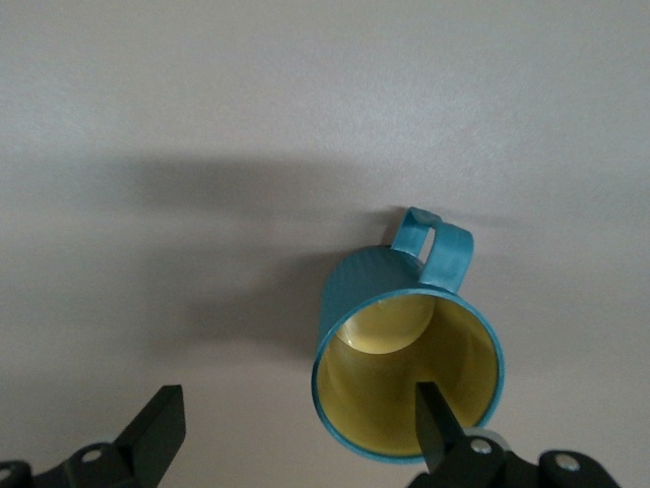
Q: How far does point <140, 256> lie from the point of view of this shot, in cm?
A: Close to 25.0 centimetres.
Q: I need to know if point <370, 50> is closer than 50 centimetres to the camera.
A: yes
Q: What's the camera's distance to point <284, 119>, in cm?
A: It's roughly 23.1 centimetres from the lens.
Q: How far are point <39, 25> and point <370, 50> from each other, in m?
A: Just about 0.186 metres.
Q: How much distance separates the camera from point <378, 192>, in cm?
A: The depth is 24.1 centimetres.
